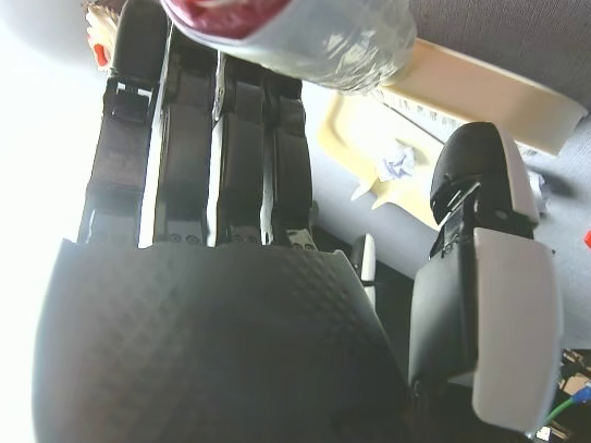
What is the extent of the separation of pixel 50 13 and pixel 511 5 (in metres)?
0.335

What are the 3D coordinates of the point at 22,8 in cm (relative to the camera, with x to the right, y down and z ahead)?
(-21.7, -17.0, 26.0)

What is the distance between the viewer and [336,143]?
0.308 m

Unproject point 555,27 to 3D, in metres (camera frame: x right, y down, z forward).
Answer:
(0.104, -0.077, 0.133)

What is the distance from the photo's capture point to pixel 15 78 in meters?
0.277

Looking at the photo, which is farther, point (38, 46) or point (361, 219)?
point (361, 219)

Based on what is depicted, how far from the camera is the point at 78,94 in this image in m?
0.321

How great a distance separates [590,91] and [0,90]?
0.399 m

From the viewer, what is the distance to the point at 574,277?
1.053 ft

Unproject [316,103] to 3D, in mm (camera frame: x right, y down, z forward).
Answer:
(18, -101, 299)

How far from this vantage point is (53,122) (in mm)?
319

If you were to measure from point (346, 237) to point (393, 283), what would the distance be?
0.442ft

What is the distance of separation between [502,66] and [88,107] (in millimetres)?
351

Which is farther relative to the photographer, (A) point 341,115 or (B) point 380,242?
(B) point 380,242

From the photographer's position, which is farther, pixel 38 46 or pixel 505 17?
pixel 38 46

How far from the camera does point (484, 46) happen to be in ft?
0.522

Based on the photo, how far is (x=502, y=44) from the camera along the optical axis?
15.3 centimetres

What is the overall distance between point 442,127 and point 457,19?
8.2cm

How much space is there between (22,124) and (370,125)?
30.7cm

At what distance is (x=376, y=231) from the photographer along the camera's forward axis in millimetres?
566

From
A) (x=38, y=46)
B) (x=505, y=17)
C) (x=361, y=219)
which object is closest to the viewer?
(x=505, y=17)

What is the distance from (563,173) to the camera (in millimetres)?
204

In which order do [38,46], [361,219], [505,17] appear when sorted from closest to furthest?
[505,17], [38,46], [361,219]
